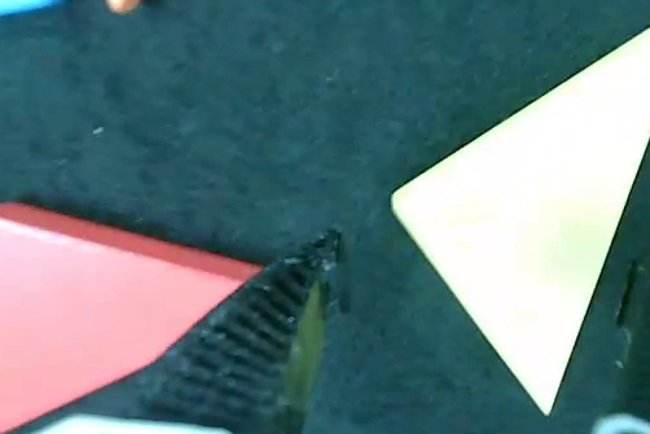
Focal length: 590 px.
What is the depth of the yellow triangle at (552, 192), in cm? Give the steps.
Physical span: about 4.1 cm
Opposite edges: (451, 155), (620, 217)
Span in the image = sqrt((620 - 451)^2 + (217 - 155)^2) = 180 px
Distance = focal length * physical span / span in the image = 590 * 4.1 / 180 = 13.4 cm
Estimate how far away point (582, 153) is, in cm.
12.4
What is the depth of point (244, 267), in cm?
13.6
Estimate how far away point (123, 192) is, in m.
0.130
